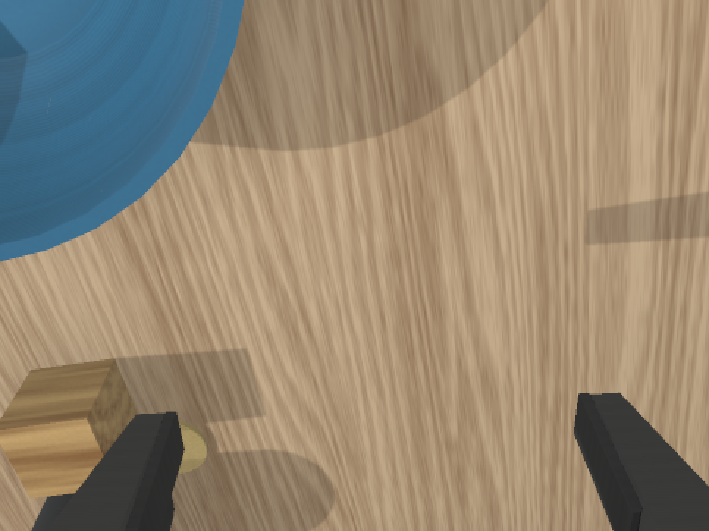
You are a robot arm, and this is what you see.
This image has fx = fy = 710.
The range from the camera to the block seen at (63, 424) is 16 centimetres.
The z-distance from the camera to the point at (457, 503) is 21 centimetres.
Comparing the point at (301, 47) and the point at (463, 431), the smaller distance from the camera belongs to the point at (301, 47).
The camera's distance to the point at (536, 59) comes out to 14 centimetres.
